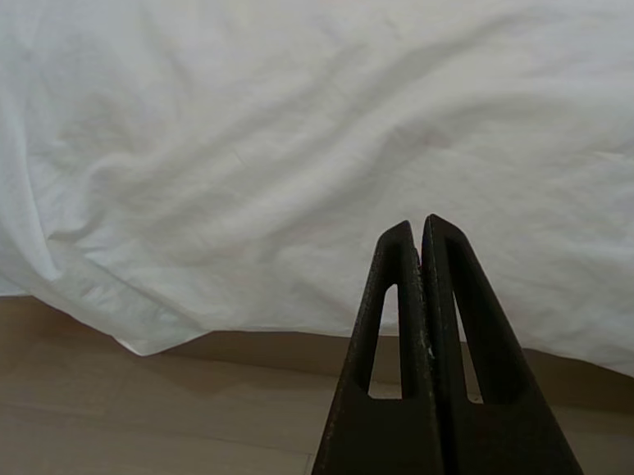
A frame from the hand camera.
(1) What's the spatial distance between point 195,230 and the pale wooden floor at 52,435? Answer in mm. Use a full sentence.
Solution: Measured in 3D, the distance from point 195,230 to the pale wooden floor at 52,435 is 587 millimeters.
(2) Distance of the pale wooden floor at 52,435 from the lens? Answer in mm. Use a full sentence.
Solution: The picture puts the pale wooden floor at 52,435 at a depth of 849 millimeters.
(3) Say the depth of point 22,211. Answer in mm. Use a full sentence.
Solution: The z-distance from the camera to point 22,211 is 484 millimeters.
